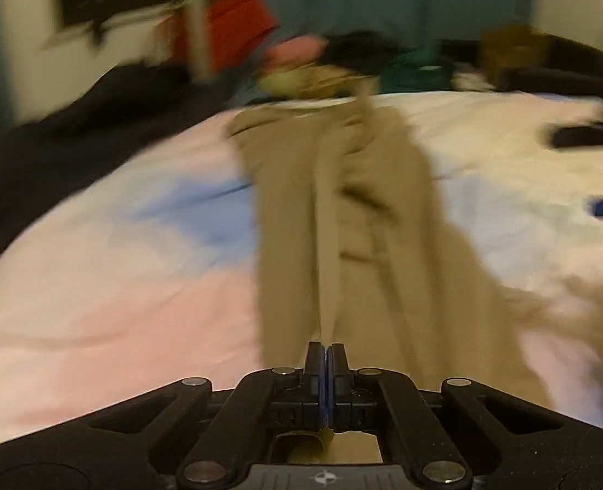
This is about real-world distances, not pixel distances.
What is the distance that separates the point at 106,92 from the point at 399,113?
451 millimetres

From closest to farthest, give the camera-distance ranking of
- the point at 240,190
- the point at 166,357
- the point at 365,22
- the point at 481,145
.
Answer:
1. the point at 166,357
2. the point at 240,190
3. the point at 481,145
4. the point at 365,22

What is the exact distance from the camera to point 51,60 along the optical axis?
1386 mm

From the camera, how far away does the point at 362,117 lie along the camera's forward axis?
0.567 meters

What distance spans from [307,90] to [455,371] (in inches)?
47.68

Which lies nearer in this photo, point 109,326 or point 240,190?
point 109,326

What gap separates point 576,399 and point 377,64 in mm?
1367

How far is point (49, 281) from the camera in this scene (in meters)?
0.369

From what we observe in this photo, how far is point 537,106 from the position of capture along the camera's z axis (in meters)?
0.752

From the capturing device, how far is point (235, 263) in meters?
0.383

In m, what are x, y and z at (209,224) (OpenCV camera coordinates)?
(-0.099, -0.022, 0.435)

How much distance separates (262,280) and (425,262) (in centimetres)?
14.4

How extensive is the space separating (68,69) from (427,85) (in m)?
1.446

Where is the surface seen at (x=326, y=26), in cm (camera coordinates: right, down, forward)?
(9.2, -90.7, 152.8)

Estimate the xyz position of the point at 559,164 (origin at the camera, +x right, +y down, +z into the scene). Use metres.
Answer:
(0.415, -0.134, 0.562)

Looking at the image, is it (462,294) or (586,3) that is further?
(586,3)

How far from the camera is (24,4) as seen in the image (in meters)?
1.211

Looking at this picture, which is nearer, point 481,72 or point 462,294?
point 462,294

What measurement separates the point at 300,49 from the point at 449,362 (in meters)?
1.411

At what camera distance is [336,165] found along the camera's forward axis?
47.9 centimetres

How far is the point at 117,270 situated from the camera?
381 millimetres

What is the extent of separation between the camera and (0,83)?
4.289 ft

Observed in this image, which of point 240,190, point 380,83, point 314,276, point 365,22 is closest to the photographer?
point 314,276
